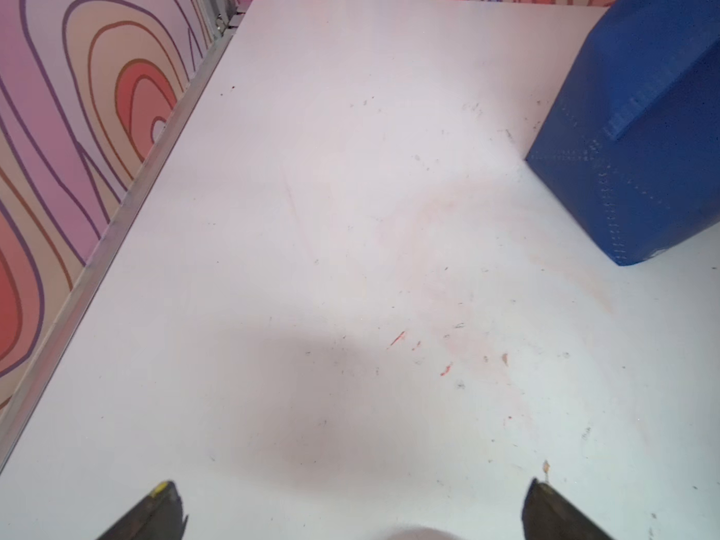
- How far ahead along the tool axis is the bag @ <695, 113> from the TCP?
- 13.9 cm
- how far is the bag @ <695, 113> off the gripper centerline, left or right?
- right: 17.9 cm
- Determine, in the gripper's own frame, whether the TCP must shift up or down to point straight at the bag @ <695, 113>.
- up
